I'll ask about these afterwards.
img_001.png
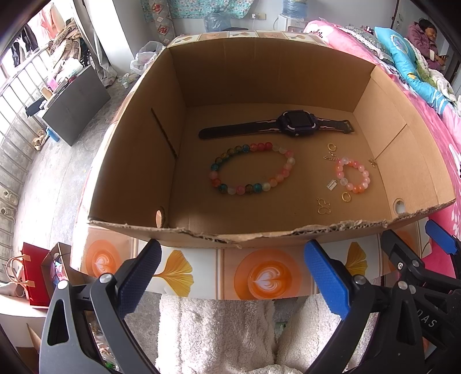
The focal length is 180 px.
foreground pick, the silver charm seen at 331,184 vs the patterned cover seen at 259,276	the patterned cover
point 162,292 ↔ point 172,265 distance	1.3 inches
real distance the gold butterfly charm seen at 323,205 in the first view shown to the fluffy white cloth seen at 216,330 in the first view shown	7.6 inches
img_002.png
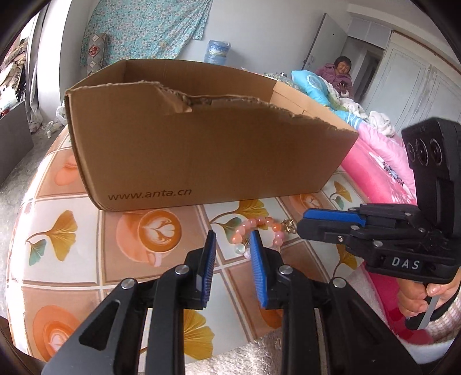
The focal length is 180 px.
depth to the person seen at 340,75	54.4 inches
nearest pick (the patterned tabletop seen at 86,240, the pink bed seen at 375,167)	the patterned tabletop
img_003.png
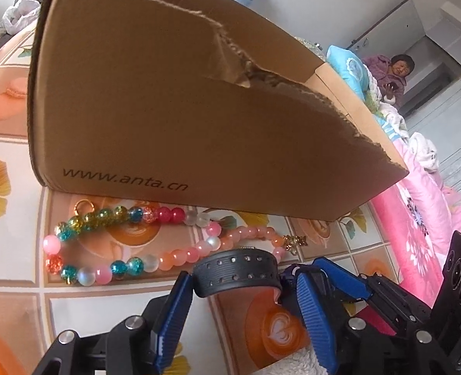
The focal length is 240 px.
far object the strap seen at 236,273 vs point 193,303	point 193,303
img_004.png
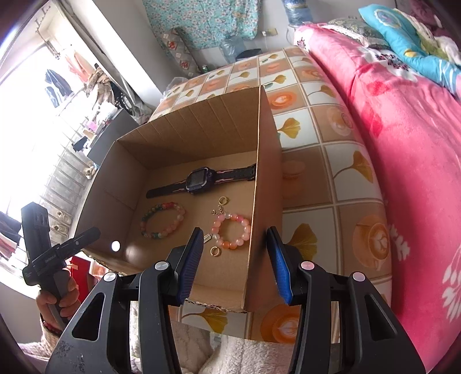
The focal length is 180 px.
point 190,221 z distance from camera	10.2 inches
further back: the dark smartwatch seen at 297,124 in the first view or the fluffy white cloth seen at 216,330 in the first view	the dark smartwatch
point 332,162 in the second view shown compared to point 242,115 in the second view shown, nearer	point 242,115 in the second view shown
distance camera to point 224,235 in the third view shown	6.6 inches
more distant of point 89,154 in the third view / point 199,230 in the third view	point 199,230 in the third view
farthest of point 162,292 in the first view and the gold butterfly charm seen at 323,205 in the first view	the gold butterfly charm seen at 323,205 in the first view
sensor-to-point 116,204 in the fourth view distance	11.0 inches
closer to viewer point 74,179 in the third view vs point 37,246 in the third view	point 37,246 in the third view
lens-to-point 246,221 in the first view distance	7.2 inches
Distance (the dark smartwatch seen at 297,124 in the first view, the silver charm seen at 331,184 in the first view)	3.5 inches
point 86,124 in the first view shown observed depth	39.1 inches
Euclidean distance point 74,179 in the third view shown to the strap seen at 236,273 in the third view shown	4.1 inches
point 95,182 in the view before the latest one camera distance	4.8 inches
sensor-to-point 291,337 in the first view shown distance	8.4 inches
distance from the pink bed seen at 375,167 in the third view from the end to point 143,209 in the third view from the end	21.2 inches
